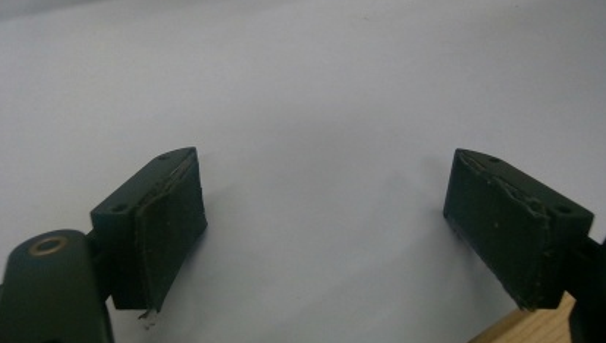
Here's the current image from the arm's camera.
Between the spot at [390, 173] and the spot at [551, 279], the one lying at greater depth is the spot at [390, 173].
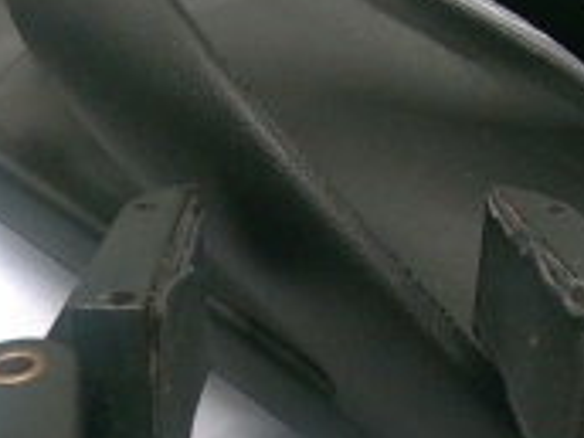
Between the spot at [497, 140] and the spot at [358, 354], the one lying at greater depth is the spot at [497, 140].
